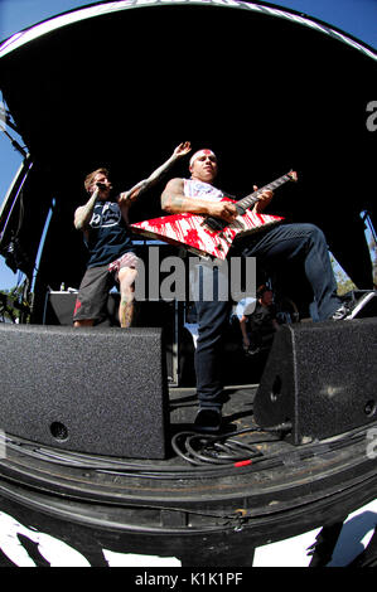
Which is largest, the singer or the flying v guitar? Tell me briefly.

The singer comes out bigger.

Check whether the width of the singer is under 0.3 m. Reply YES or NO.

NO.

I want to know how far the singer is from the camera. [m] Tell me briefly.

2.33 m, roughly.

